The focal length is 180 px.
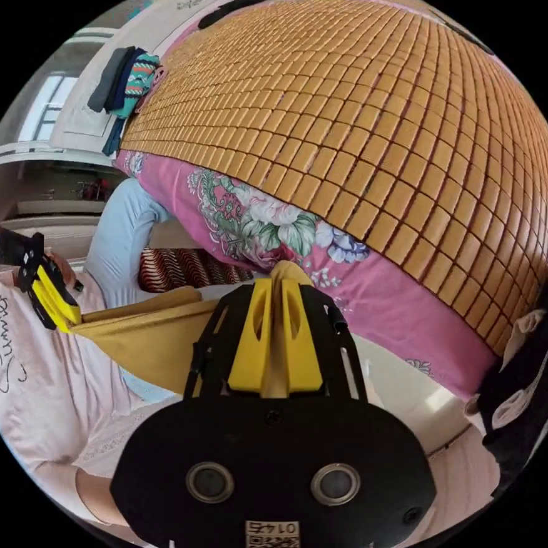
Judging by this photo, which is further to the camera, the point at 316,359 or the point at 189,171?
the point at 189,171

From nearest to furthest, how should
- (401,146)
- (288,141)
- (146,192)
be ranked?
(401,146) → (288,141) → (146,192)

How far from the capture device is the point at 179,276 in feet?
1.52

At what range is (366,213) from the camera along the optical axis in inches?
6.20

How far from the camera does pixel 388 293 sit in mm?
157

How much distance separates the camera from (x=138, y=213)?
44.7 centimetres

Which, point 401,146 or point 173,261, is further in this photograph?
point 173,261

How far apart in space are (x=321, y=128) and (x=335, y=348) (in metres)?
0.23

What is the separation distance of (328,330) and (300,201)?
15.5 centimetres

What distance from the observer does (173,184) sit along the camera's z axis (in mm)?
297

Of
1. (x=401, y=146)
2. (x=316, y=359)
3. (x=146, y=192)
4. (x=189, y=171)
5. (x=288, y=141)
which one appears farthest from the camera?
(x=146, y=192)

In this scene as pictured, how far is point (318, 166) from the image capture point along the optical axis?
6.82 inches

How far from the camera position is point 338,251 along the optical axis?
0.18 meters

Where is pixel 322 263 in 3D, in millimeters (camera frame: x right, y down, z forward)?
(53, -12, 189)

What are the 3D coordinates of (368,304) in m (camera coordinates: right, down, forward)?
(0.101, 0.032, 0.171)

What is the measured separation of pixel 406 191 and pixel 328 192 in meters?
0.08

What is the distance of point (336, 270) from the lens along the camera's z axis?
0.598ft

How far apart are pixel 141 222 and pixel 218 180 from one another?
1.316 ft

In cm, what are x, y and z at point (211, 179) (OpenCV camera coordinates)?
(-9.9, -14.9, 24.6)

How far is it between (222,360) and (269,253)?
17.2cm

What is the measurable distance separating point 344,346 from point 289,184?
18.3 cm

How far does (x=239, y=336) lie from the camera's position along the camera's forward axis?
7.5 cm
